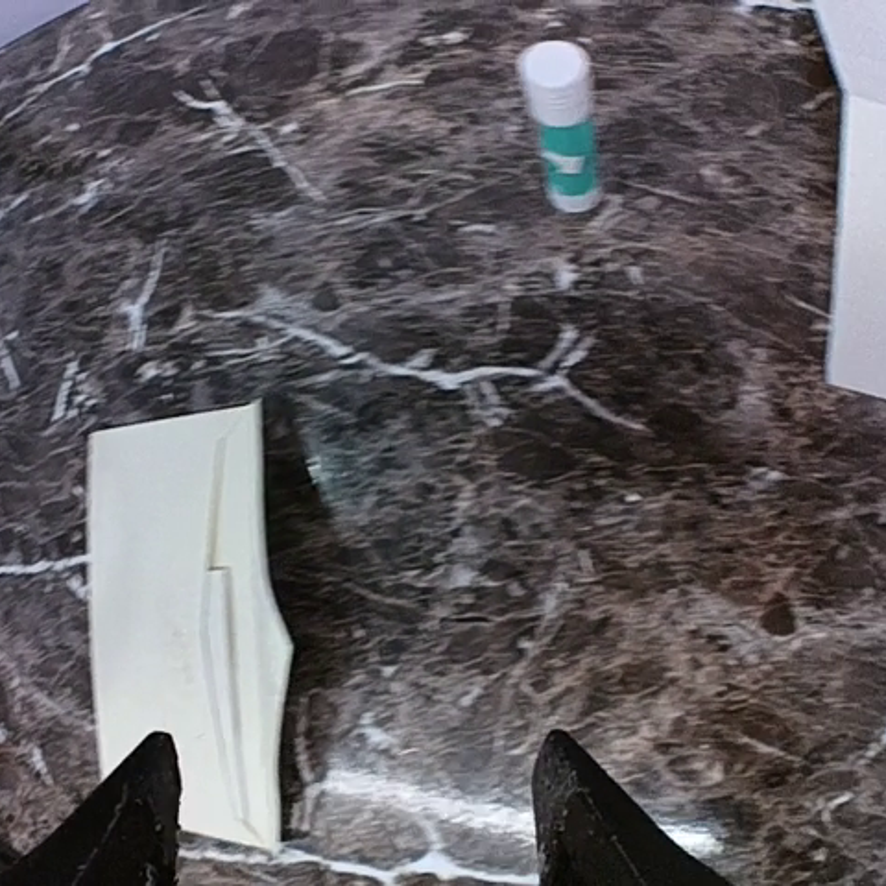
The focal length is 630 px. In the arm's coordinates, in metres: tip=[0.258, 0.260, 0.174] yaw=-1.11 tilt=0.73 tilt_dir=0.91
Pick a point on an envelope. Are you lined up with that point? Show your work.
Envelope: pixel (192, 650)
Going straight down, the gripper lands at: (502, 647)
Offset right in the picture ≈ -0.148 m
Offset up in the picture ≈ -0.008 m
Picture right, in the arm's axes = (cos(yaw), sin(yaw)) = (cos(-1.11), sin(-1.11)) = (0.445, -0.896)
Picture up, in the arm's axes = (-sin(yaw), cos(yaw)) = (0.896, 0.445)
Move = offset right * picture right + offset up * picture up = -0.148 * (0.445, -0.896) + (-0.008) * (0.896, 0.445) = (-0.073, 0.129) m
New position = tip + move = (0.258, 0.260) + (-0.073, 0.129) = (0.185, 0.389) m
Distance to move = sqrt((-0.073)^2 + 0.129^2) = 0.148 m
Lined up (within 0.02 m)? 0.148 >= 0.02, so no
